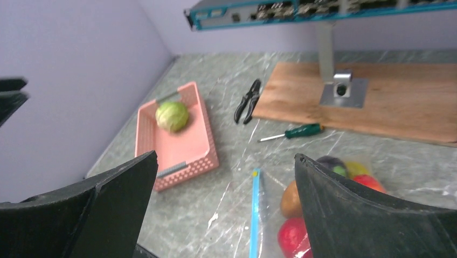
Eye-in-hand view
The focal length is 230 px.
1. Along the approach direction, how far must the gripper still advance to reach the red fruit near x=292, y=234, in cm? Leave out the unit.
3.2
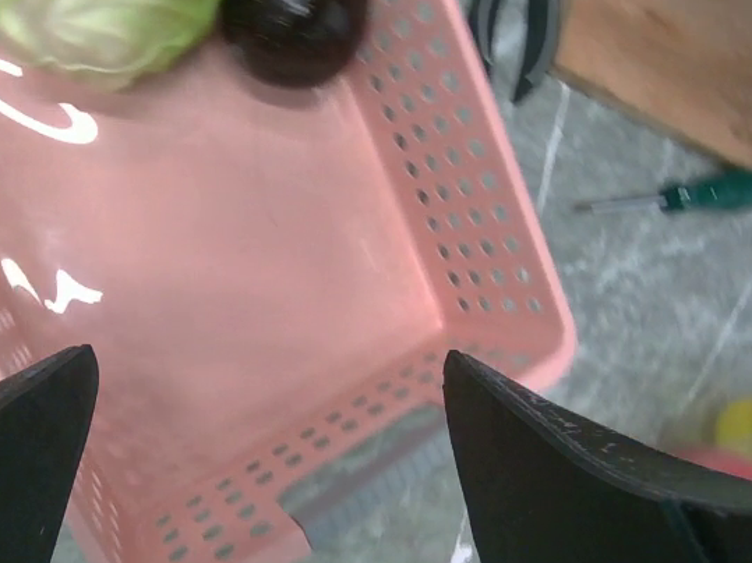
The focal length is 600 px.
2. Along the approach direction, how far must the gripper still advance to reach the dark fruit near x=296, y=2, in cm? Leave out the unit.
15.7
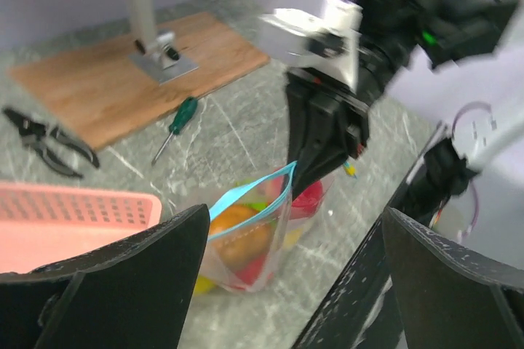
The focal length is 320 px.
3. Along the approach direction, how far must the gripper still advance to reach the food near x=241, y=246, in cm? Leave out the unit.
5.7
